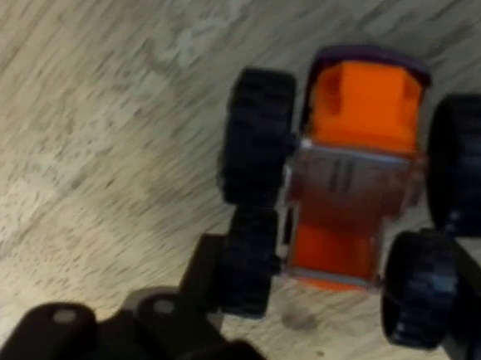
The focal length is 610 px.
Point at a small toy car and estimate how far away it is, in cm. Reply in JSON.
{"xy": [329, 170], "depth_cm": 12.9}
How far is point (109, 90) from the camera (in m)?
0.176
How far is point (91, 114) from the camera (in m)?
0.184
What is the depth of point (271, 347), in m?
0.232
